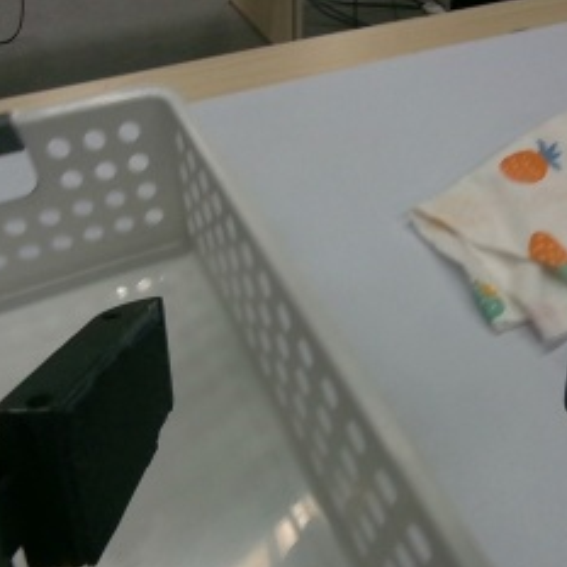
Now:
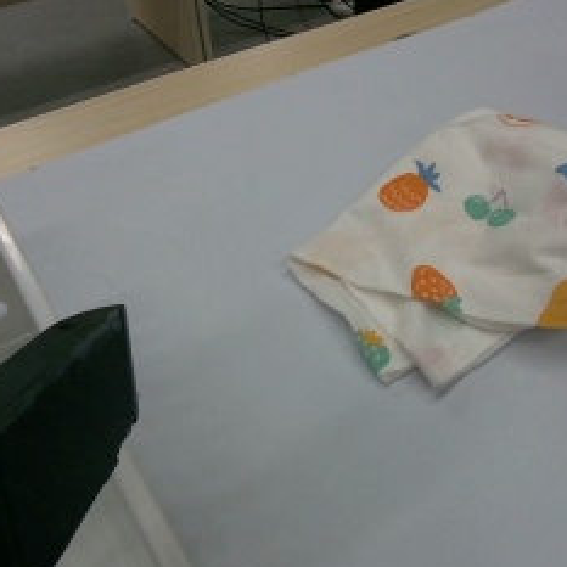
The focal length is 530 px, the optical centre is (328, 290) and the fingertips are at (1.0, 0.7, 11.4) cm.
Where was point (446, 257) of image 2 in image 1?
[564, 228]
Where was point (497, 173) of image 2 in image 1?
out of view
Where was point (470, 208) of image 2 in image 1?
out of view
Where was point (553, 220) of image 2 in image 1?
out of view
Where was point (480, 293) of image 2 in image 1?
out of view
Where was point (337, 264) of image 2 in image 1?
[457, 221]
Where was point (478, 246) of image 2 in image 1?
out of view
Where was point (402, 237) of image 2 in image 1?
[521, 205]
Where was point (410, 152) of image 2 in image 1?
[531, 131]
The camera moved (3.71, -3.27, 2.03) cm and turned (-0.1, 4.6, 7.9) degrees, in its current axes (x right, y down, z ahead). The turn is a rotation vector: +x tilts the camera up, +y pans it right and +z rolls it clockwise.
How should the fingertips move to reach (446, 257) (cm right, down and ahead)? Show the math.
Same point in image 1: (564, 228)
Lens distortion: small
With the camera's turn undone = (564, 228) rotated by (0.1, -4.6, -7.9) degrees = (505, 201)
Disparity in x = 505 - 446 = 59 px
Pixels from centre = 505 - 328 = 177 px
Depth = (focal length * move right - pixels from centre * move ahead) / disparity = (530 * 3.71 - 177 * 2.03) / 59 = (1966.3 - 359.31) / 59 = 1606.99 / 59 = 27.2 cm
Right of the camera = (x - centre x) * depth / focal length = (446 - 328) * 27.2 / 530 = 6.1 cm
Down from the camera = (y - centre y) * depth / focal length = (257 - 290) * 27.2 / 530 = -1.7 cm
Offset = (right, down, depth) - fingertips = (6.1, -1.7, 27.2) - (1.0, 0.7, 11.4) = (5.1, -2.4, 15.8) cm
Would the fingertips close on that exact spot? no
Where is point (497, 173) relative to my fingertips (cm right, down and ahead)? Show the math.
Same point in image 1: out of view, so can't triangulate
Depth ~ 29.5 cm
Right of the camera = (x - centre x) * depth / focal length = (497 - 328) * 29.5 / 530 = 9.4 cm
Down from the camera = (y - centre y) * depth / focal length = (173 - 290) * 29.5 / 530 = -6.5 cm
Offset = (right, down, depth) - fingertips = (9.4, -6.5, 29.5) - (1.0, 0.7, 11.4) = (8.4, -7.2, 18.1) cm
Would the fingertips close on that exact spot? no
